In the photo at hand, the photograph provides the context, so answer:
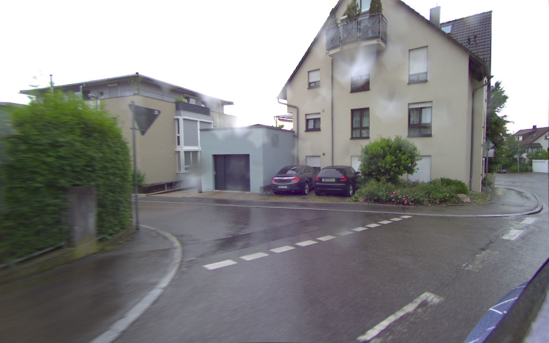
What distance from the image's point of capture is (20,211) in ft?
12.1

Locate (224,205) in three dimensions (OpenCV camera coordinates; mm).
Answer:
(-1989, 1569, 12247)

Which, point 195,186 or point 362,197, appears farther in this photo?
point 195,186

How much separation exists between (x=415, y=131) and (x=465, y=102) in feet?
8.67

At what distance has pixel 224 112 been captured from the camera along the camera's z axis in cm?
3374

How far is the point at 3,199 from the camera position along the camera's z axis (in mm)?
3491

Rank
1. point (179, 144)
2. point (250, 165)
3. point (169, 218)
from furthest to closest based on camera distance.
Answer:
point (179, 144) > point (250, 165) > point (169, 218)

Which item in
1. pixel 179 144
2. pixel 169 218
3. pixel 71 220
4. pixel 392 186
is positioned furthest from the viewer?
pixel 179 144

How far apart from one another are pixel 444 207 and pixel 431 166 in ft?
16.8

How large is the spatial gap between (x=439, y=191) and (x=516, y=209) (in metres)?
2.49

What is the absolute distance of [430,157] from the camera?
15.0 metres

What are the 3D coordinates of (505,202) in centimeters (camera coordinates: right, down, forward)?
(996, 140, 1203)

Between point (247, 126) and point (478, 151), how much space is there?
44.3 ft

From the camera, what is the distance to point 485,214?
9.38 metres

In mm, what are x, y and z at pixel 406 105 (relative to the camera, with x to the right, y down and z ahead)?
(7389, -3273, 15449)

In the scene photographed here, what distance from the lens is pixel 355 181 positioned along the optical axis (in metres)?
15.4

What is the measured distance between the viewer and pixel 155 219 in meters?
9.14

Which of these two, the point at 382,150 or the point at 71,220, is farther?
the point at 382,150

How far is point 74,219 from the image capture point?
448cm

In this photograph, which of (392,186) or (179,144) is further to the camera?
(179,144)

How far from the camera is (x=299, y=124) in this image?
777 inches

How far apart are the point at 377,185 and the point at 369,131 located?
618cm

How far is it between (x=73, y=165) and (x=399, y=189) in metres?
10.8
